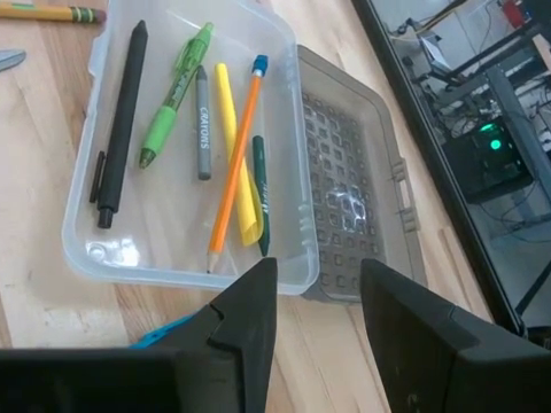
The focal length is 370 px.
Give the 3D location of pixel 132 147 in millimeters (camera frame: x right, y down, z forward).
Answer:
(-81, -34, 214)

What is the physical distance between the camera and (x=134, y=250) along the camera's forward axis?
0.631 feet

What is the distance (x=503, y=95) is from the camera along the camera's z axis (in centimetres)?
258.0

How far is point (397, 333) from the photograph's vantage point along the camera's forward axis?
78mm

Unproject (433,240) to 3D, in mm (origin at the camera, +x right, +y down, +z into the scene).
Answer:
(178, 38, 414)

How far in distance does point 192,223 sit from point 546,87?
334.6cm

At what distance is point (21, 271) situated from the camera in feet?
0.532

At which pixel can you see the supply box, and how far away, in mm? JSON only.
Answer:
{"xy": [186, 258], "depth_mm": 209}

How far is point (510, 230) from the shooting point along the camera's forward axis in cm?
297.6

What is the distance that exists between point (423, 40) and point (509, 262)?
1.958 metres

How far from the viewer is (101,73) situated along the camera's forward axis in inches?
7.11

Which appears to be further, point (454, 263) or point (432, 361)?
point (454, 263)

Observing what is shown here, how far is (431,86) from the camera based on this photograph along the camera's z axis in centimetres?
314.3

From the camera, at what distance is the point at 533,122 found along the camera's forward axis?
266.4 cm

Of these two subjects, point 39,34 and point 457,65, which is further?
point 457,65

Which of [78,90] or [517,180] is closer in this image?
[78,90]

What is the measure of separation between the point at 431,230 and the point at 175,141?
31.0cm

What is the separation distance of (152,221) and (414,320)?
0.165 meters
